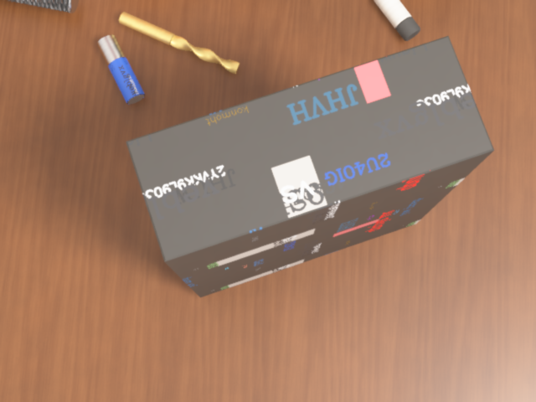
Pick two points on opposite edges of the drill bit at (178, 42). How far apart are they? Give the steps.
Real span ≈ 9.3 cm
Opposite edges: (120, 16), (237, 68)
Span in pixels = √((237 − 120)² + (68 − 16)²) = 128 px
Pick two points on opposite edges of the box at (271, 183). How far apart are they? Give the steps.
Real span ≈ 15.8 cm
Opposite edges: (152, 223), (479, 114)
Span in pixels = √((479 − 152)² + (223 − 114)²) = 345 px
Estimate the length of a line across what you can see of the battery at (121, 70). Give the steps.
Real span ≈ 5.1 cm
Opposite edges: (104, 37), (137, 101)
Span in pixels = √((137 − 104)² + (101 − 37)²) = 72 px
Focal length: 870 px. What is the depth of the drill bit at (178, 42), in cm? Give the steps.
Distance = focal length × real span / span in pixels = 870 × 9.3 / 128 = 63.2 cm
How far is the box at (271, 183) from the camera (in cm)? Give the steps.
Distance = focal length × real span / span in pixels = 870 × 15.8 / 345 = 39.8 cm
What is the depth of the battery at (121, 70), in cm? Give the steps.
Distance = focal length × real span / span in pixels = 870 × 5.1 / 72 = 61.6 cm
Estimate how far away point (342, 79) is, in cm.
40.4
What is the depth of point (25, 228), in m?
0.609
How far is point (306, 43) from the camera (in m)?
0.635
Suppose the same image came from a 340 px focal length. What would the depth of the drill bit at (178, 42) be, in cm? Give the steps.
Distance = focal length × real span / span in pixels = 340 × 9.3 / 128 = 24.7 cm
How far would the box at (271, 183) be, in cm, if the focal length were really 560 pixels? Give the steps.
Distance = focal length × real span / span in pixels = 560 × 15.8 / 345 = 25.6 cm
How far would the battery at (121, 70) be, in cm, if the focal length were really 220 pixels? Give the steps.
Distance = focal length × real span / span in pixels = 220 × 5.1 / 72 = 15.6 cm
